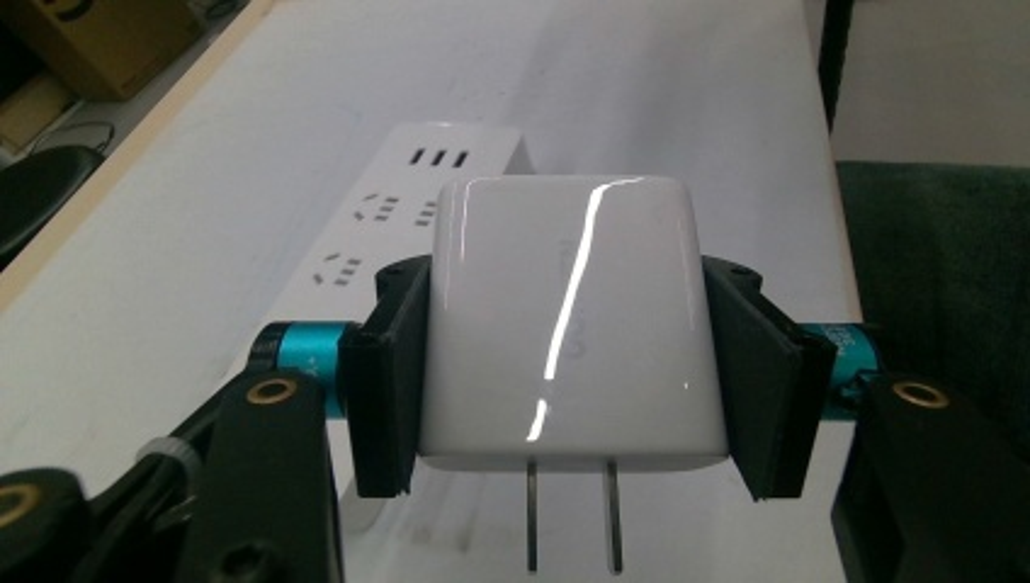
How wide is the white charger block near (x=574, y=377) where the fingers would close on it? My estimate is 49 millimeters.
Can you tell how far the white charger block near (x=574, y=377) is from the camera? Roughly 89 millimeters from the viewpoint.
